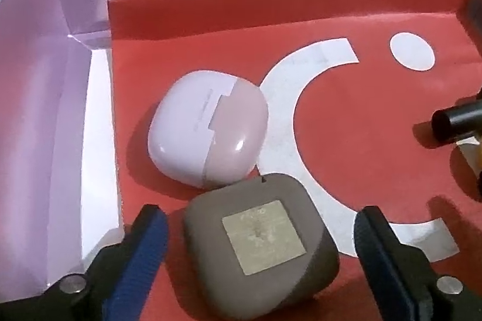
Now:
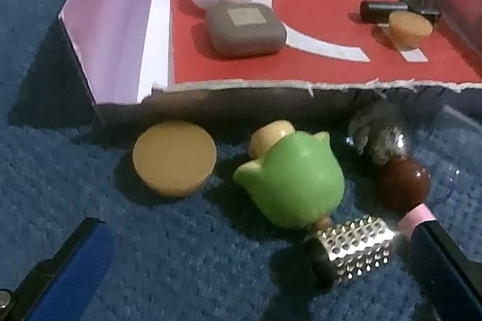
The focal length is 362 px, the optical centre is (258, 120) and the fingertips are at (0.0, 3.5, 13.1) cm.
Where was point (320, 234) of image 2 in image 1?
out of view
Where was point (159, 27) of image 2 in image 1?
[102, 208]
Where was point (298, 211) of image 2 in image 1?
out of view
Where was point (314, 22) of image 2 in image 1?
[366, 161]
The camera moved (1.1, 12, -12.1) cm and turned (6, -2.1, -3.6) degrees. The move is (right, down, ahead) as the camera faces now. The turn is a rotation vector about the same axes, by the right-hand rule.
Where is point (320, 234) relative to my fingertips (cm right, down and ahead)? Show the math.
Match in image 1: out of view, so can't triangulate
Estimated depth: about 13.7 cm
Right of the camera: about 2.5 cm
Down from the camera: about 4.5 cm
From the fingertips = (right, down, depth) - fingertips = (2.5, 4.5, 13.7) - (0.0, 3.5, 13.1) = (2.5, 1.0, 0.6) cm
Between the fingers? maybe
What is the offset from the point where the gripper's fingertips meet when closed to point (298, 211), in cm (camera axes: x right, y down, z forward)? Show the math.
Match in image 1: out of view, so can't triangulate
Estimated depth: about 14.2 cm
Right of the camera = (x - centre x) * depth / focal length = (298 - 258) * 14.2 / 362 = 1.6 cm
Down from the camera = (y - centre y) * depth / focal length = (211 - 120) * 14.2 / 362 = 3.6 cm
From the fingertips = (right, down, depth) - fingertips = (1.6, 3.6, 14.2) - (0.0, 3.5, 13.1) = (1.6, 0.1, 1.1) cm
Between the fingers? maybe
